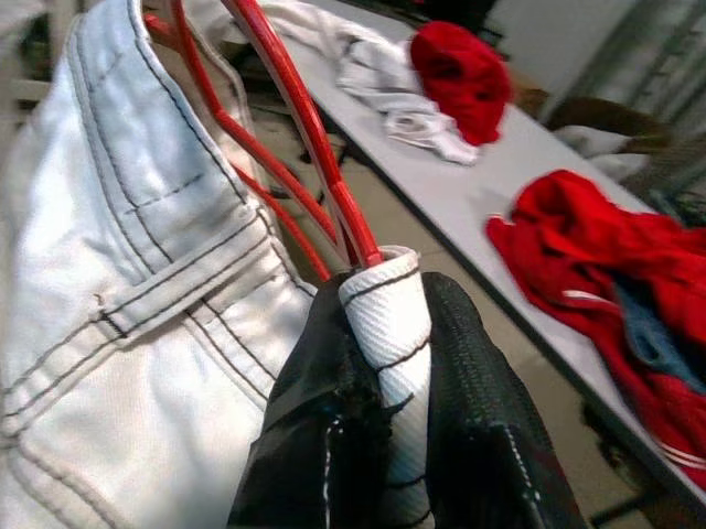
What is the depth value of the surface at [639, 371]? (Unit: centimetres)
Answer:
Around 40.6 cm.
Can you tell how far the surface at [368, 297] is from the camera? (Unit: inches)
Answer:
Around 2.6 in.
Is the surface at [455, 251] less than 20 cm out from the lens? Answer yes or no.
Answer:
No.
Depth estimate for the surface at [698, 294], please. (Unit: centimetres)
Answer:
Around 42.2 cm.
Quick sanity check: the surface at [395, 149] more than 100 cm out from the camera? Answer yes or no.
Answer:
No.
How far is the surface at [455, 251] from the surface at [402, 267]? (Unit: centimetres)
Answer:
Around 44.2 cm.
